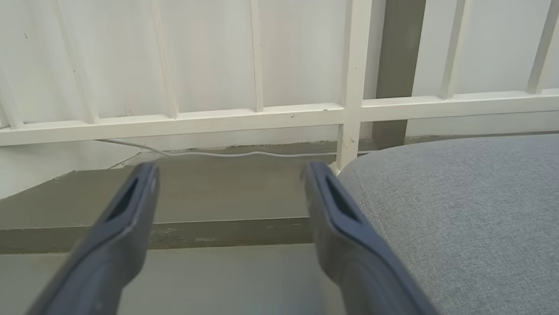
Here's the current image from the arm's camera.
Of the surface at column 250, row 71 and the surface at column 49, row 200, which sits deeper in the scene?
The surface at column 250, row 71, by depth.
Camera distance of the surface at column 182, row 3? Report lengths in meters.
About 0.91 m from the camera.
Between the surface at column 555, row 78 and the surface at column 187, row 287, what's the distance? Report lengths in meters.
It comes to 0.93 m.
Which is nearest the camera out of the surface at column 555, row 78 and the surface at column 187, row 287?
Closer: the surface at column 187, row 287
